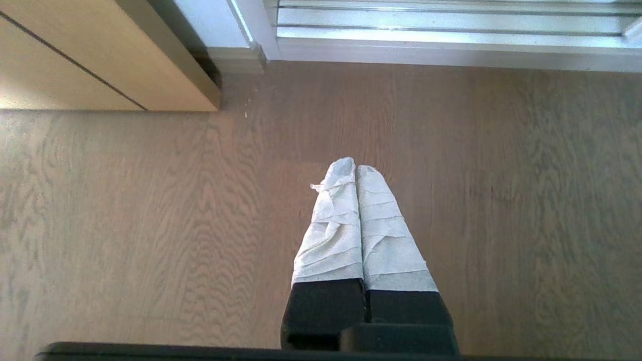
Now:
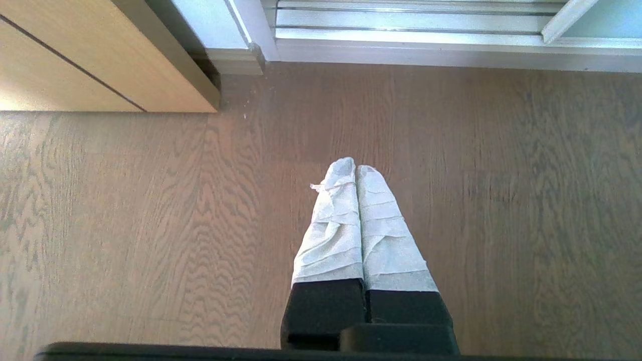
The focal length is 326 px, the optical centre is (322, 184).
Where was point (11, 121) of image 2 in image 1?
[12, 120]
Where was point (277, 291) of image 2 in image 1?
[278, 290]
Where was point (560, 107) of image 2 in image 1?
[562, 107]
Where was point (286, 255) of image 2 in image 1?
[287, 254]
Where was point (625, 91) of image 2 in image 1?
[627, 90]
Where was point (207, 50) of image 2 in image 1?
[208, 49]
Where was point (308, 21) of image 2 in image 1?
[310, 20]
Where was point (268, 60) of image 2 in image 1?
[269, 59]
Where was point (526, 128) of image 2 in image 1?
[528, 127]
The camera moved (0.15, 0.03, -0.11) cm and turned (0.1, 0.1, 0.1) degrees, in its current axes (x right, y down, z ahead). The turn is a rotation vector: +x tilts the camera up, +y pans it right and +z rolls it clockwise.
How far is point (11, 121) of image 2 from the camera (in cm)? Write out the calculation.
Same point in image 1: (12, 120)
Lens distortion: small
With the camera's turn undone = (12, 120) rotated by (-0.1, -0.1, -0.1) degrees = (11, 121)
Disparity in x = 11 - 11 = 0 px, too small to triangulate
Estimated depth: about 68.6 cm
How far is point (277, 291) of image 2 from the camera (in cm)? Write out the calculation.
Same point in image 1: (278, 290)
Lens distortion: small
With the camera's turn undone = (278, 290) rotated by (-0.1, -0.1, -0.1) degrees = (278, 291)
Disparity in x = 278 - 277 = 1 px, too small to triangulate
Estimated depth: about 60.5 cm
